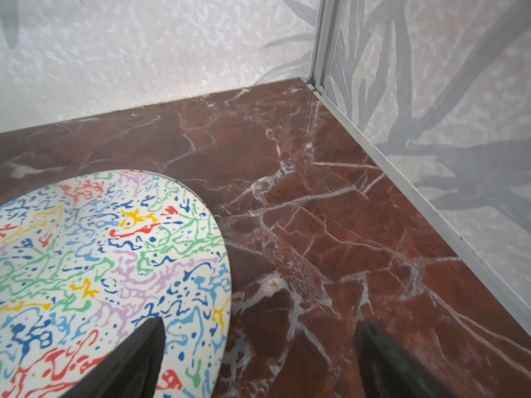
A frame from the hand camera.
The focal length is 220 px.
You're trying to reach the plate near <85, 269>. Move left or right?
left

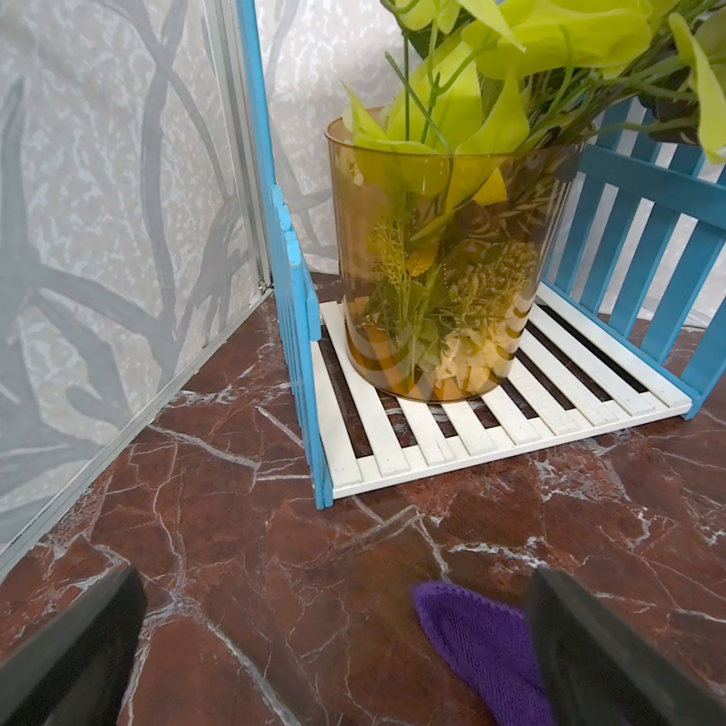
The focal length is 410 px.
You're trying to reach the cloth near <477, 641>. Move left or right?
right

